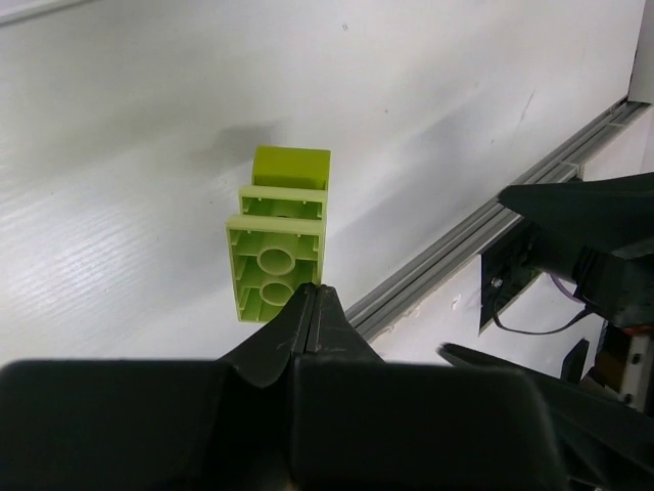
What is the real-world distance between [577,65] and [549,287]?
29.7 cm

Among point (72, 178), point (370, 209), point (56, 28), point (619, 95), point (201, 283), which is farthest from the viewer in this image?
point (619, 95)

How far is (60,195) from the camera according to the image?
0.179 m

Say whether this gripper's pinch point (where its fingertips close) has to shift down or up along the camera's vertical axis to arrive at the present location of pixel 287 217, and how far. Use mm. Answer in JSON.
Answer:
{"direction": "up", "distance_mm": 28}

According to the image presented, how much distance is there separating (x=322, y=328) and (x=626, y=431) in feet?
0.374

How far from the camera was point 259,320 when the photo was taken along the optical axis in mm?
158

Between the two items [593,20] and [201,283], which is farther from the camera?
[593,20]

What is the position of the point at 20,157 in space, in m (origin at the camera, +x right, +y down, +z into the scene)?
(-0.128, -0.038, 0.166)

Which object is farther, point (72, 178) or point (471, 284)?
point (471, 284)

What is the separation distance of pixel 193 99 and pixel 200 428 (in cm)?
19.6

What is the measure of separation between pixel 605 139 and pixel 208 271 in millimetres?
525

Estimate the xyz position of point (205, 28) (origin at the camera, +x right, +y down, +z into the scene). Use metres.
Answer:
(-0.058, -0.105, 0.190)

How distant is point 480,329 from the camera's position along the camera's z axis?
0.481 metres

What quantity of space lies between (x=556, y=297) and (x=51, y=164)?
64.3cm

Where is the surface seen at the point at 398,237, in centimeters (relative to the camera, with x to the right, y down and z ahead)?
(5.9, -0.9, 33.4)

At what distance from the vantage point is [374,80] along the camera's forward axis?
0.261 metres

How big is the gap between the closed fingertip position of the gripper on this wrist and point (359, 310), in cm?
19.5

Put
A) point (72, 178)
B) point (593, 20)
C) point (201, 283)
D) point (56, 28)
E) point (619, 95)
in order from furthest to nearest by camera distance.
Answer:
point (619, 95)
point (593, 20)
point (201, 283)
point (72, 178)
point (56, 28)

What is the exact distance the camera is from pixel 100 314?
0.209 m

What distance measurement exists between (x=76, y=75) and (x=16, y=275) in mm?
93

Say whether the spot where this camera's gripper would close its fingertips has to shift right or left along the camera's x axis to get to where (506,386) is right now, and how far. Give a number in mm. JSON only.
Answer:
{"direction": "right", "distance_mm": 21}

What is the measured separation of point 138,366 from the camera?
0.113ft

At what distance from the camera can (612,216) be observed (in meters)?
0.187

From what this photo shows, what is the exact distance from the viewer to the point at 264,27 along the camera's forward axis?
206 mm

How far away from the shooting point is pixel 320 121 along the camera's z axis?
0.812 ft

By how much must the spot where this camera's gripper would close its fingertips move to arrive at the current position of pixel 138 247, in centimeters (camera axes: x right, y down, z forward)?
(-9.2, -1.8, 5.9)

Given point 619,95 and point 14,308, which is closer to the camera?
point 14,308
